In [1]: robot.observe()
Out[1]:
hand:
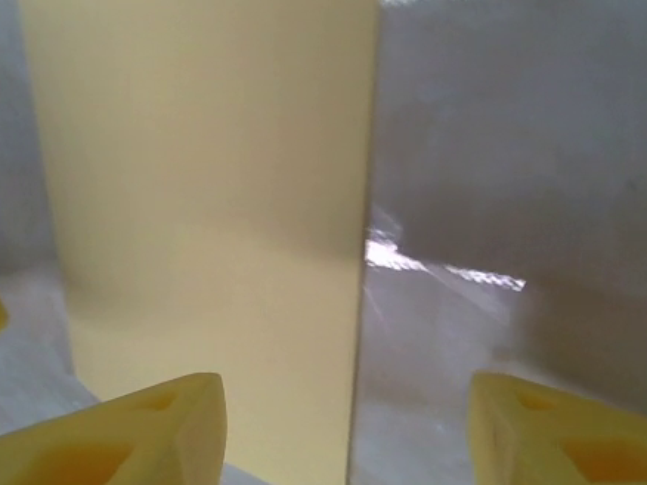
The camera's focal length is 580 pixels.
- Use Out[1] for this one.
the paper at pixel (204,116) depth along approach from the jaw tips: 4.5 centimeters
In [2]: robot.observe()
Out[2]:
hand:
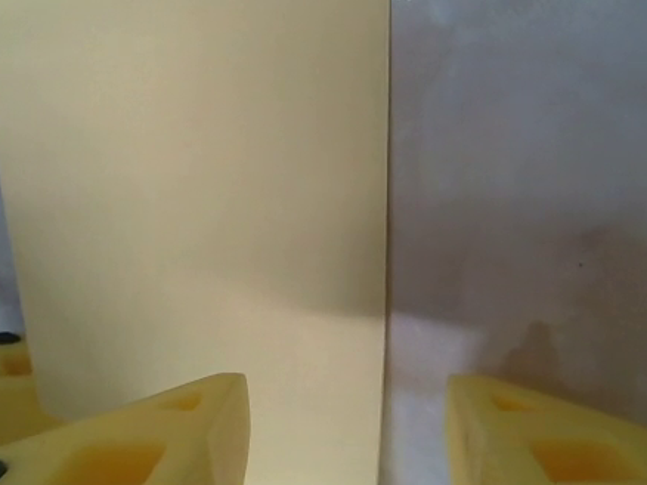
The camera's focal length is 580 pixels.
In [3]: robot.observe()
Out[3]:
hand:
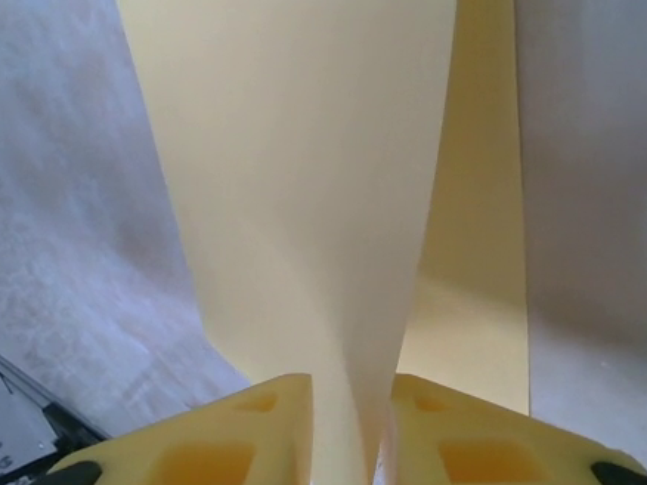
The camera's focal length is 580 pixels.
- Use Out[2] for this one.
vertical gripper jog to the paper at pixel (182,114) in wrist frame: 3.6 centimeters up
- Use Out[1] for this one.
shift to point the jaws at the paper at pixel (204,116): 2.9 centimeters to the left, 3.2 centimeters up
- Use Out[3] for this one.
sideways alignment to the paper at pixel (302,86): 0.8 centimeters to the left
